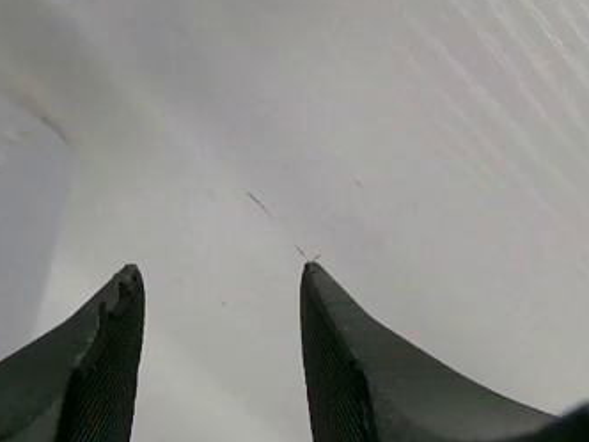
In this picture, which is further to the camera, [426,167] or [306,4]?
[426,167]

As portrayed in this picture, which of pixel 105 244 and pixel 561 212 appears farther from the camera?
pixel 105 244

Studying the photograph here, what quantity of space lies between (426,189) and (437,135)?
1.9cm

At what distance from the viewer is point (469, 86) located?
0.18 m

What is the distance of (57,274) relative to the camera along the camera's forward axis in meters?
0.28

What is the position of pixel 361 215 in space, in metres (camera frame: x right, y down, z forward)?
(0.020, -0.002, 0.219)

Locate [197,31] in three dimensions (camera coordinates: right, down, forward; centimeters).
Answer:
(-2.6, -5.2, 18.5)

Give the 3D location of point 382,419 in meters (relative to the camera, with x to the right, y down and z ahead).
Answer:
(0.009, 0.021, 0.075)

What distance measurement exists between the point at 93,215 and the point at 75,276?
0.04 m

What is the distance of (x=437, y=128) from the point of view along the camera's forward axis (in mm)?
192

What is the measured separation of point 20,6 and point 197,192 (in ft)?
0.26

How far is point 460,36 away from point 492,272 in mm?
83

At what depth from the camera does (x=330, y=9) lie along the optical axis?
0.17 meters

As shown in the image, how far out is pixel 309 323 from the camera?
0.441 ft

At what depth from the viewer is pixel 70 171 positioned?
214mm

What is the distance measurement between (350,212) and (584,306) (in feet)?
0.26

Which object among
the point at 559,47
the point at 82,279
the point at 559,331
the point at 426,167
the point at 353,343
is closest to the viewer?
the point at 353,343

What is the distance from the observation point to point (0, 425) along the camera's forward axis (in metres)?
0.07

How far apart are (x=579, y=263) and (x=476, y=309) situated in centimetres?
3.8

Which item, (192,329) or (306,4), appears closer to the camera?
(306,4)

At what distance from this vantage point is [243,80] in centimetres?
19.3

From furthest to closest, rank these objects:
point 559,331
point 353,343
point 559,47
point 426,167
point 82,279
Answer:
1. point 82,279
2. point 559,331
3. point 426,167
4. point 559,47
5. point 353,343

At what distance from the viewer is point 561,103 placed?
17.9cm
